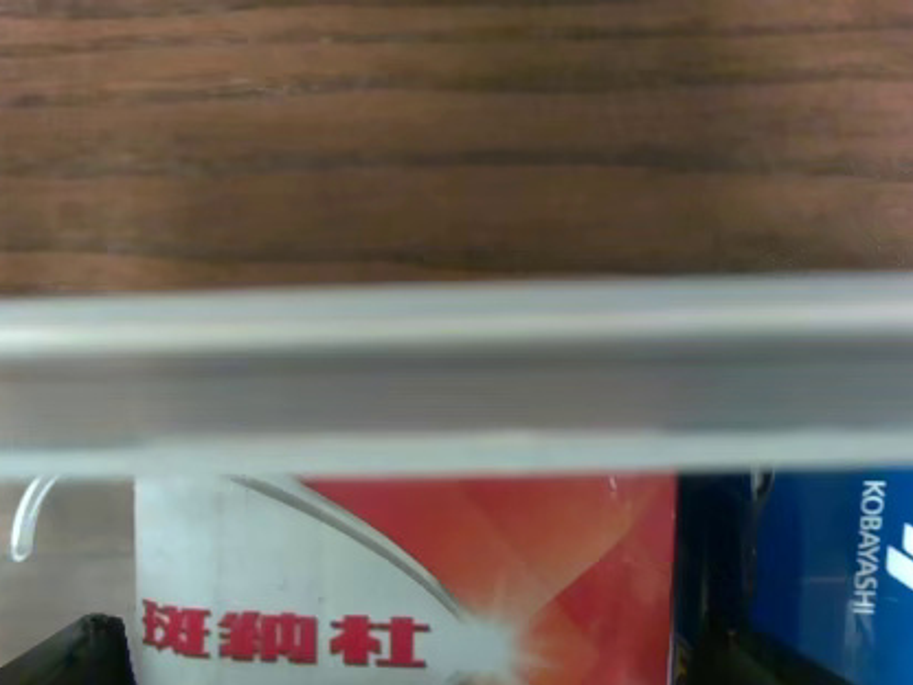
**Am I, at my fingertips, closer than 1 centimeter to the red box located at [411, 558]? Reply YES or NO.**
NO.

